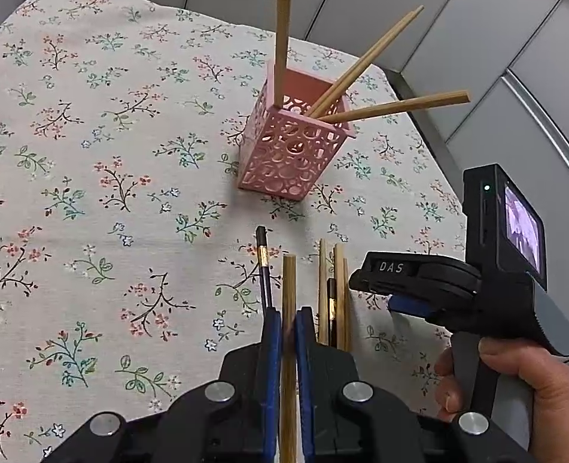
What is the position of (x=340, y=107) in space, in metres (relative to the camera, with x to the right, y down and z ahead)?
(0.049, -0.108, 0.308)

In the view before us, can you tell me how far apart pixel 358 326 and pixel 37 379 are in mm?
252

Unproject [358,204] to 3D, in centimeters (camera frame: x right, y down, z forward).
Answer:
(7.9, -2.9, 38.7)

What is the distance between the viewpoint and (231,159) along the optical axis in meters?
0.356

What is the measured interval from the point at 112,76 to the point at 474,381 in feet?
1.426

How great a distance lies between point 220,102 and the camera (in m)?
0.396

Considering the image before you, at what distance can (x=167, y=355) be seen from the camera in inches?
9.22

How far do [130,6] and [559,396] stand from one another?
61.2 centimetres

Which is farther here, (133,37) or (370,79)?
(370,79)

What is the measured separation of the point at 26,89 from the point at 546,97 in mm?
1009

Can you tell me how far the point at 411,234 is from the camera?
392 mm

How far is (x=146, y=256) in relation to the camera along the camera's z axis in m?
0.269

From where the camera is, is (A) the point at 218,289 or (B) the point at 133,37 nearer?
(A) the point at 218,289

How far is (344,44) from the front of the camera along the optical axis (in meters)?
1.101

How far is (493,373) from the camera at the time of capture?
16.7cm

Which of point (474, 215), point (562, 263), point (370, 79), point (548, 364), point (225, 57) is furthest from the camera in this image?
point (562, 263)

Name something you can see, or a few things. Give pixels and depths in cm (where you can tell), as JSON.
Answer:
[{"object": "floral tablecloth", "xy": [67, 169], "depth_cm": 27.7}, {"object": "single wooden chopstick", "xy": [288, 432]}, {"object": "pink perforated holder", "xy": [292, 151], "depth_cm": 30.2}]

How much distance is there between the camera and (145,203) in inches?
11.50
